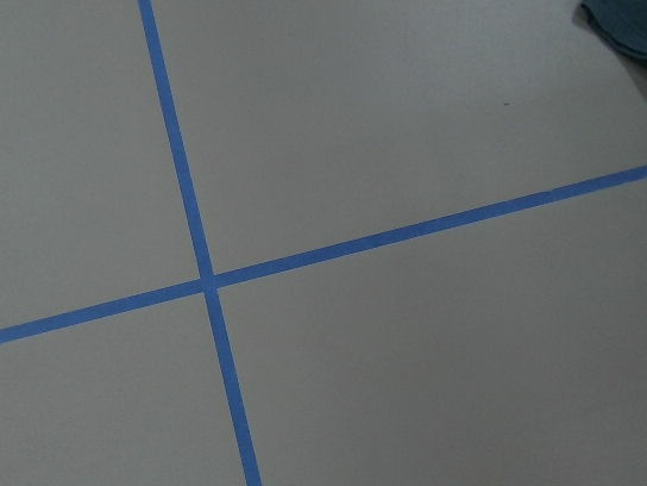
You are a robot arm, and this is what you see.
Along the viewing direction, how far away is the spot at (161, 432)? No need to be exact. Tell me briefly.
That's 38 cm.
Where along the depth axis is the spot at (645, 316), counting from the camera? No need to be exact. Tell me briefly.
Around 41 cm.
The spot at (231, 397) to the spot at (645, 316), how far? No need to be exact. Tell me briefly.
About 31 cm, straight-line.
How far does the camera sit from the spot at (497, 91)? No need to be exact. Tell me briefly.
44 cm.
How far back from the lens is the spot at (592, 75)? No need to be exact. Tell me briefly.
I'd say 45 cm.
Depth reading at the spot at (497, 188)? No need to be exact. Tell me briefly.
Looks like 43 cm.
